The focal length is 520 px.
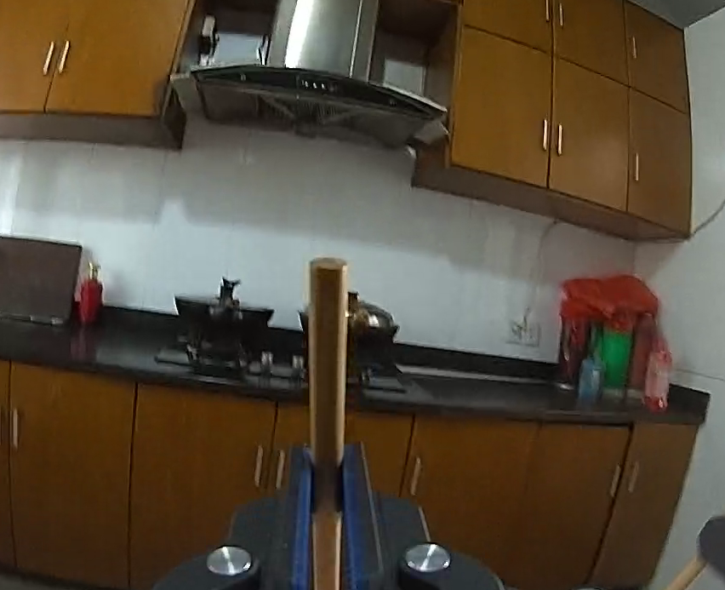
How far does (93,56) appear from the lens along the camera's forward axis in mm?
1357

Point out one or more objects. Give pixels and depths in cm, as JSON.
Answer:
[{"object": "upright chopstick", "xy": [328, 372], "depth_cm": 9.9}]

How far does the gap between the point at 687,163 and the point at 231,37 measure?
186.2cm

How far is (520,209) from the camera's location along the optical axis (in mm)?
2002

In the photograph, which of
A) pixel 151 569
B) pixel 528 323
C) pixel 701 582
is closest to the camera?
pixel 151 569

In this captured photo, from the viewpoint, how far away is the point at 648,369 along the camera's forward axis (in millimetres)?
1683

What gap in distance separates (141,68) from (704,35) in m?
2.20

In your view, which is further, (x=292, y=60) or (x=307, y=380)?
(x=292, y=60)

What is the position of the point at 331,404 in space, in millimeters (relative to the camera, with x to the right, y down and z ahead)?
(-6, 22, 102)

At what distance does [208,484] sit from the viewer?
4.153ft

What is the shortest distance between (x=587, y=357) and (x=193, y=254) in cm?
154.3

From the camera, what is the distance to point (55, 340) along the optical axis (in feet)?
4.42

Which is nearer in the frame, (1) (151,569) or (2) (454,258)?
(1) (151,569)

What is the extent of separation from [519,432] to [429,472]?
0.957ft

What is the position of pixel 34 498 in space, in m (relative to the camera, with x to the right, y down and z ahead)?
(-0.906, 0.555, 1.164)

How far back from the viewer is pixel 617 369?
1.86 metres

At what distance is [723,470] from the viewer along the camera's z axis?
143.4cm

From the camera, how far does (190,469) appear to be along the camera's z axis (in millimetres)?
1255
